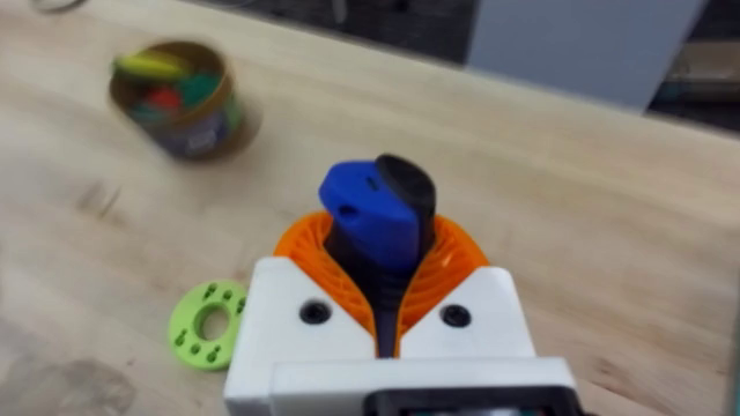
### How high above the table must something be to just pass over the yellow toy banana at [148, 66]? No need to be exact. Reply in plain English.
Its top is 11 cm up.

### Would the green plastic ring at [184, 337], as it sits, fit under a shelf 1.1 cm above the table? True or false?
false

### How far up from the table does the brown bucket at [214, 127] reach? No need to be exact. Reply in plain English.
Its top is 9 cm up.

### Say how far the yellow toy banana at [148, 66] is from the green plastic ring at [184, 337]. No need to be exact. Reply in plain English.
About 32 cm, straight-line.

